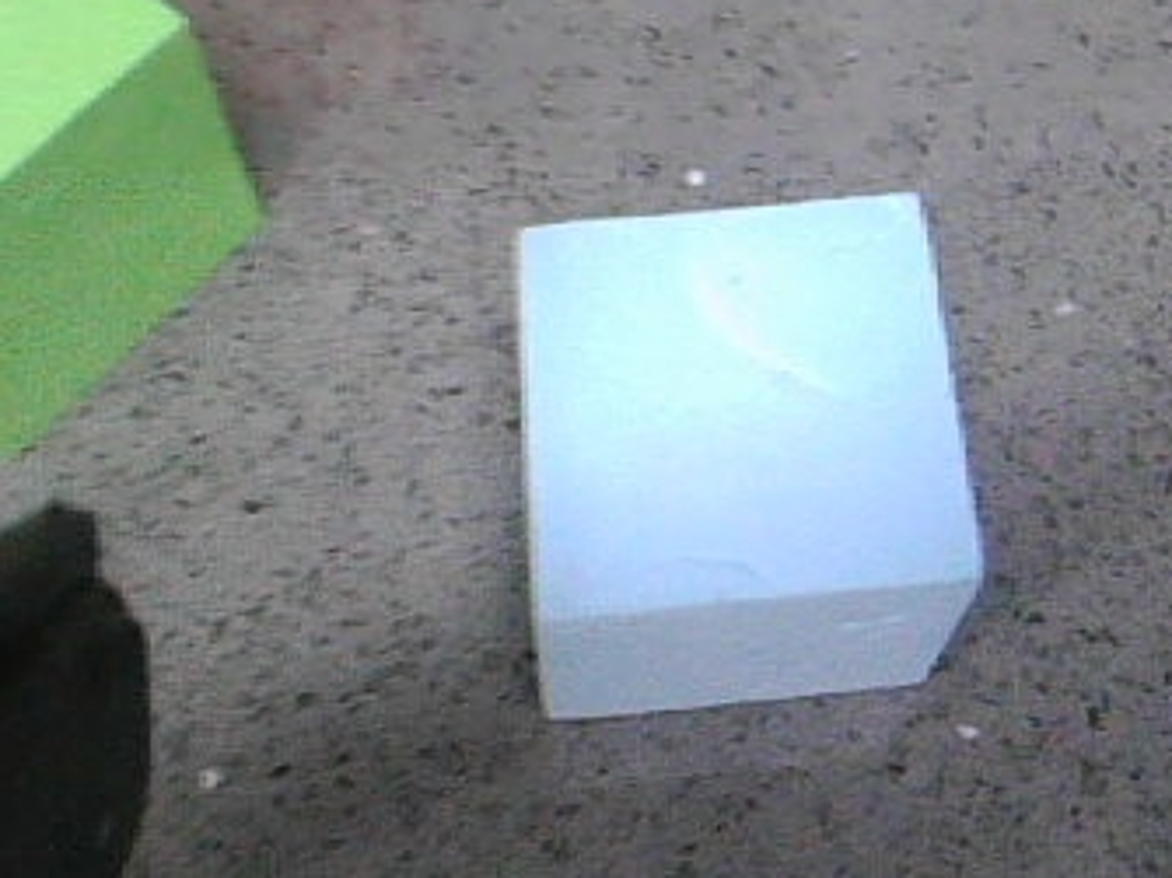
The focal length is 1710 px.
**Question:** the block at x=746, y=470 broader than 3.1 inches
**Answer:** no

